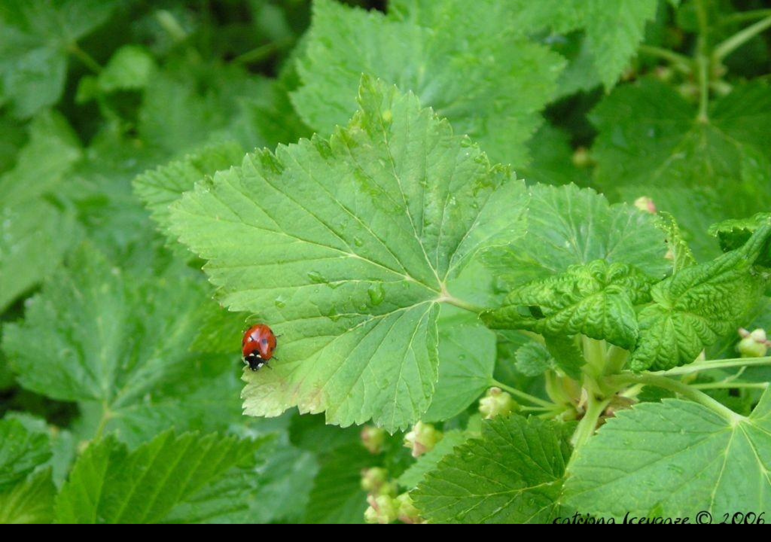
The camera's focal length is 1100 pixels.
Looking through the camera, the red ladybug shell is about 158 mm away.
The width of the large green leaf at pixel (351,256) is 51 mm.
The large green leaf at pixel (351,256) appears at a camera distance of 162 mm.
